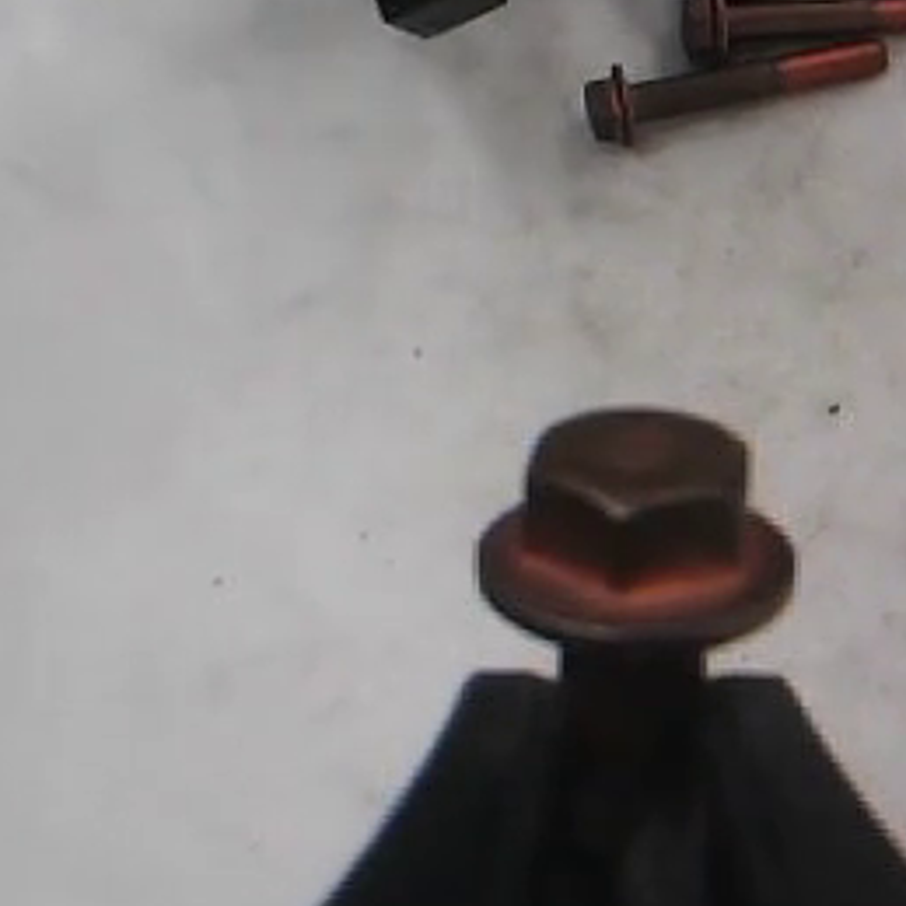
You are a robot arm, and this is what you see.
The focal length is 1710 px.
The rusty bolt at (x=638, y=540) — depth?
Somewhere near 10.0cm.
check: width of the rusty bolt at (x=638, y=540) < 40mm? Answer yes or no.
Yes
